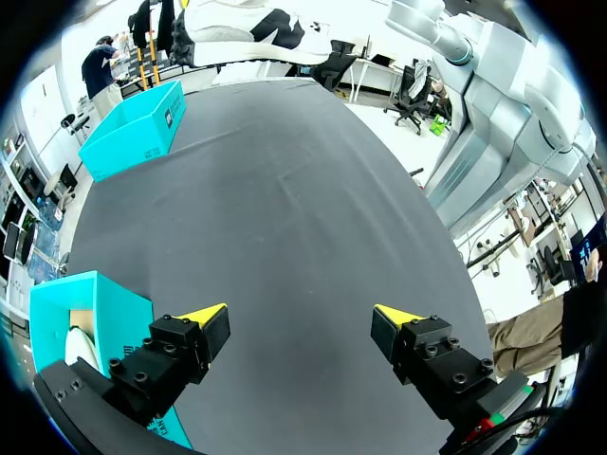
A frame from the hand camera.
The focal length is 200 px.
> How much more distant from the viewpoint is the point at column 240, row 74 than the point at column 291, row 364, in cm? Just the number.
191.6
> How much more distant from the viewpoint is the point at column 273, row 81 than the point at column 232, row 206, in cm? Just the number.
44.5
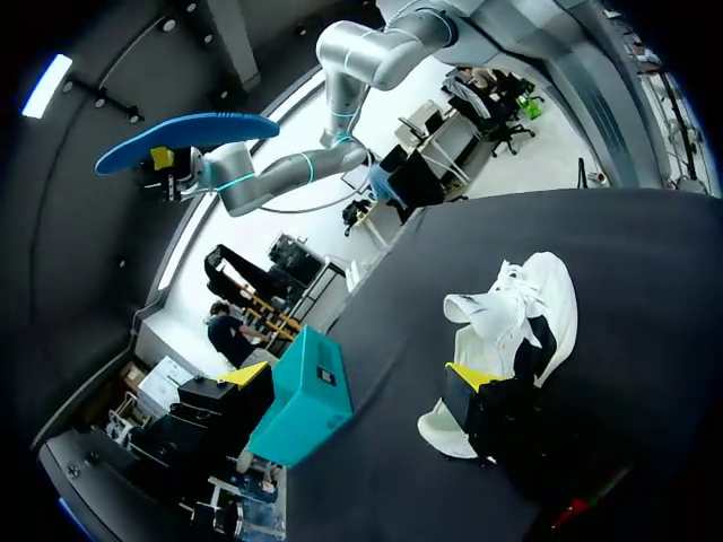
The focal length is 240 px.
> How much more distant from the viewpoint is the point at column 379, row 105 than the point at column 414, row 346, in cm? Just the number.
244.3
